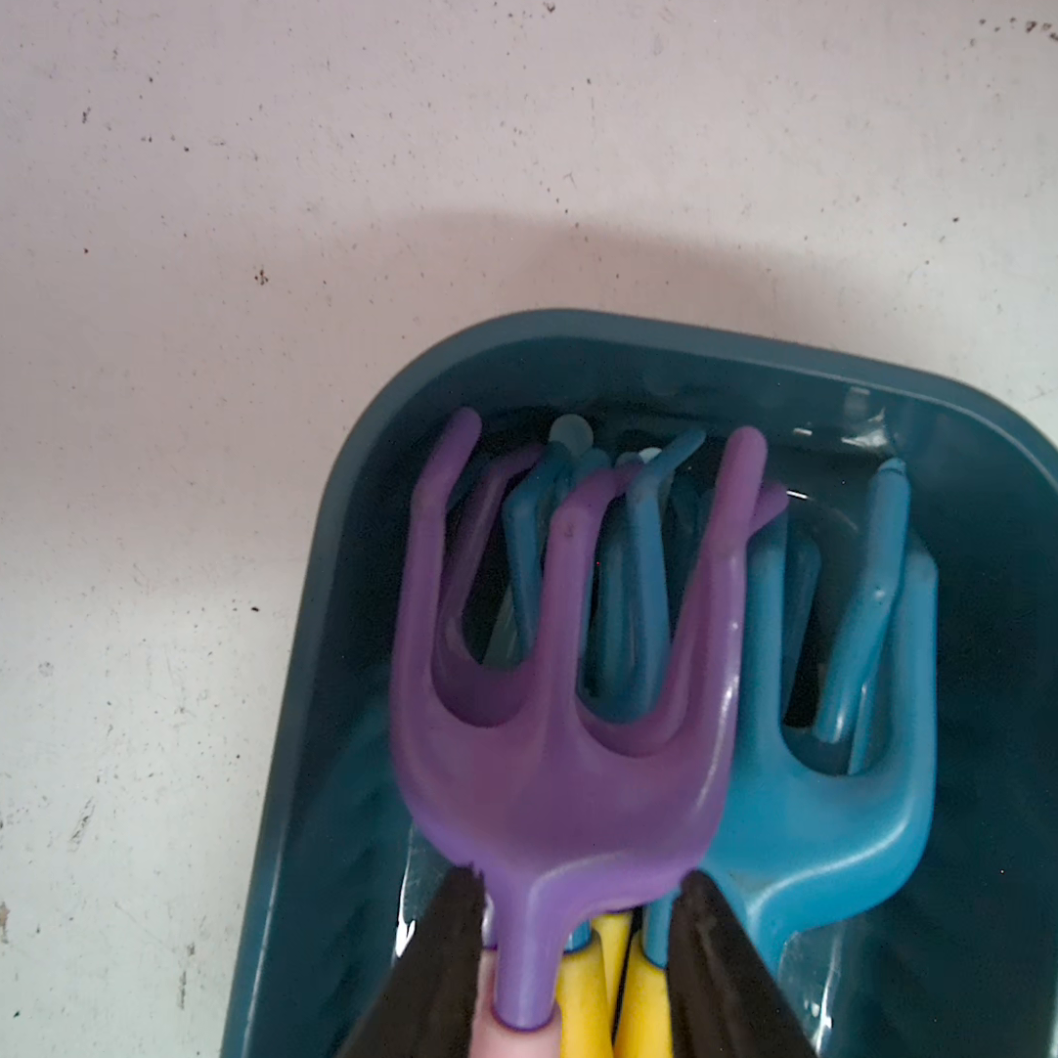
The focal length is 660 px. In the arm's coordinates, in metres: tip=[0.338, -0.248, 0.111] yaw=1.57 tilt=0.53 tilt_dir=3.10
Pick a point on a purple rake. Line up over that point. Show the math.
Purple rake: at (564, 772)
Spot straight below the gripper: (566, 821)
Offset right in the image ≈ 0.000 m
Offset up in the image ≈ 0.009 m
Image right, in the arm's axes = (cos(yaw), sin(yaw)) = (cos(1.57), sin(1.57)) = (0.001, 1.000)
Image up, in the arm's axes = (-sin(yaw), cos(yaw)) = (-1.000, 0.001)
Move = offset right × image right + offset up × image up = 0.000 × (0.001, 1.000) + 0.009 × (-1.000, 0.001) = (-0.009, 0.000) m
New position = tip + move = (0.338, -0.248) + (-0.009, 0.000) = (0.329, -0.248) m
Distance to move = √((-0.009)² + 0.000²) = 0.009 m
Lined up already (within 0.02 m)? 0.009 < 0.02, so yes
